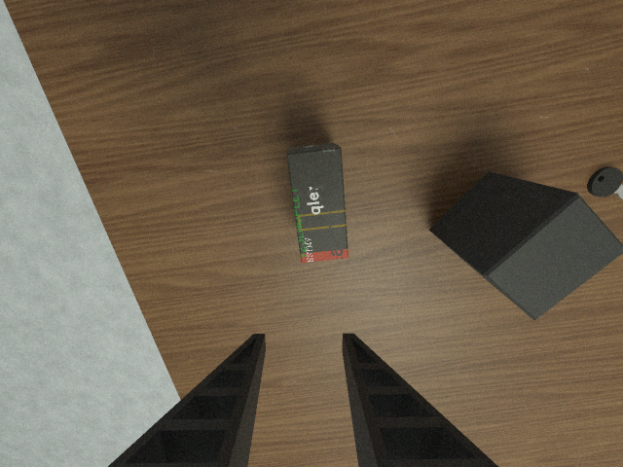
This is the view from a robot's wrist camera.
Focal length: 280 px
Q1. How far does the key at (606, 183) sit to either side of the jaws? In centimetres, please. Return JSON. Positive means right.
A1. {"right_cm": 20.1}

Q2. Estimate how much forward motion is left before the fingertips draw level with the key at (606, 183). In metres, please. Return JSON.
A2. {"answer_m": 0.098}

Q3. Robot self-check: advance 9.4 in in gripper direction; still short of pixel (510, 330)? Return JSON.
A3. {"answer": false}

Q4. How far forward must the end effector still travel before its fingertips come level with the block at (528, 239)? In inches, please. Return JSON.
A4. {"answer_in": 1.4}

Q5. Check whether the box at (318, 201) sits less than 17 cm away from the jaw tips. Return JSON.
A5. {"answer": true}

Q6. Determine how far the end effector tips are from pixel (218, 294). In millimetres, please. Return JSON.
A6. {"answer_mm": 132}

